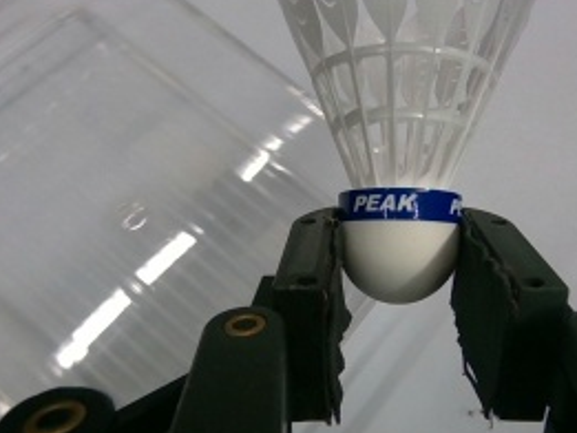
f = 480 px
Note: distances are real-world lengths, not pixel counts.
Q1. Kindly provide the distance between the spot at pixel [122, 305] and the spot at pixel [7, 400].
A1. Around 63 mm.

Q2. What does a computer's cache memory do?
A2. It keeps frequently used data close at hand so the processor can get to it faster.

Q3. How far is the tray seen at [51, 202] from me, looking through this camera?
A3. Around 271 mm.

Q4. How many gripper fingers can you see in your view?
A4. Two

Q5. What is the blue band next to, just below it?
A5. A rounded white base

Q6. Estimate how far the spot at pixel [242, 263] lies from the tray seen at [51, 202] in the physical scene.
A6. Around 105 mm.

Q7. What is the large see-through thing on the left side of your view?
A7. A clear plastic tray or box

